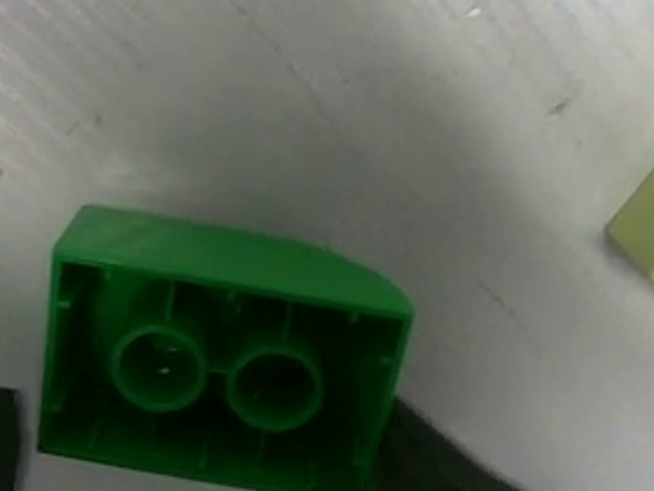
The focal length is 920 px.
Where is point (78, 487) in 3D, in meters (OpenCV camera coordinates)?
(-0.043, 0.042, 0.154)

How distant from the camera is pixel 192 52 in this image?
12.8 cm

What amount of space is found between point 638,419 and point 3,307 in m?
0.103

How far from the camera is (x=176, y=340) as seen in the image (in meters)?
0.120

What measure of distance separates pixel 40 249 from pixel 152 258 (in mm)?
31

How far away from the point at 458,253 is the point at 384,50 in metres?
0.032

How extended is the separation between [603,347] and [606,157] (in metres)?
0.030

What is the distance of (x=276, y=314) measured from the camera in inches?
4.76

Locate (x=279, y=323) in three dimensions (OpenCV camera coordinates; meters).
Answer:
(-0.006, 0.010, 0.119)

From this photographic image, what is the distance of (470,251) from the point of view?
140 millimetres

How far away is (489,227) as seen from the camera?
0.455 feet

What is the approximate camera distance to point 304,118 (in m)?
0.132

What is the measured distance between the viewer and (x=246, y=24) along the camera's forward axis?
5.01 inches

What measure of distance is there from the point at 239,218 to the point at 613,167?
54mm

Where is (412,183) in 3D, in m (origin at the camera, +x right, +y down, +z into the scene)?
(0.012, -0.009, 0.136)

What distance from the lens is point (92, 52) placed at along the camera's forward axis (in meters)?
0.128

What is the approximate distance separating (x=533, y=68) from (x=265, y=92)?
37 mm

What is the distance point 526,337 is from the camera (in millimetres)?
145
